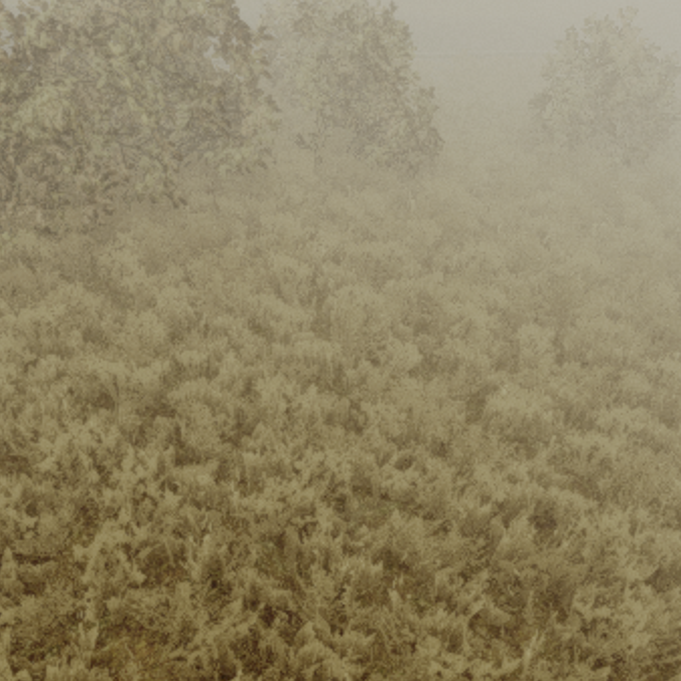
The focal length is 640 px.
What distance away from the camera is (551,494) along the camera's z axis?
18.5ft

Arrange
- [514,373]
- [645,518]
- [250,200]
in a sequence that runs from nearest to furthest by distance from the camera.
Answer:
[645,518]
[514,373]
[250,200]

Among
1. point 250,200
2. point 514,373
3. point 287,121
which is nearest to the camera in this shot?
point 514,373

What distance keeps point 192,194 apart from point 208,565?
676 centimetres

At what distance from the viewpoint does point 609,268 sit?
32.5 feet

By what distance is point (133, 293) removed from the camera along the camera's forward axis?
25.0ft

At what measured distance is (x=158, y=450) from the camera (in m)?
5.40

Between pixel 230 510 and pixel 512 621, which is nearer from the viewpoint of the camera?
pixel 512 621

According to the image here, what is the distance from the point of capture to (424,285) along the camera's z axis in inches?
339

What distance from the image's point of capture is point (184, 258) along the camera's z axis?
8.64m

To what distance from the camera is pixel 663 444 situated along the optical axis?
681 centimetres

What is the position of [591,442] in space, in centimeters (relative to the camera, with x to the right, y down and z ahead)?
(236, 98, 608)

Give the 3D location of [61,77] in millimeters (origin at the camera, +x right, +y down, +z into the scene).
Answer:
(-3577, -3326, 8428)

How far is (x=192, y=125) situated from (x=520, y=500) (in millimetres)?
6993

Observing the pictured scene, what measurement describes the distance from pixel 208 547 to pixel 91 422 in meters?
1.45

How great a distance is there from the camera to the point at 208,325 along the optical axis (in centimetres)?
779

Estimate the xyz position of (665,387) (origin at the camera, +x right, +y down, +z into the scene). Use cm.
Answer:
(363, 55, 728)

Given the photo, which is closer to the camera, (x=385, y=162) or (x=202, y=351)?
(x=202, y=351)

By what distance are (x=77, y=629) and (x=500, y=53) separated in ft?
84.8

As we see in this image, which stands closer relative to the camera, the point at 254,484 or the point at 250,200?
the point at 254,484

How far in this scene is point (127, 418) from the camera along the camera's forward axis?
19.4ft

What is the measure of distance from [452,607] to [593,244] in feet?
25.1

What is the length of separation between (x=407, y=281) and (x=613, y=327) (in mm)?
2597
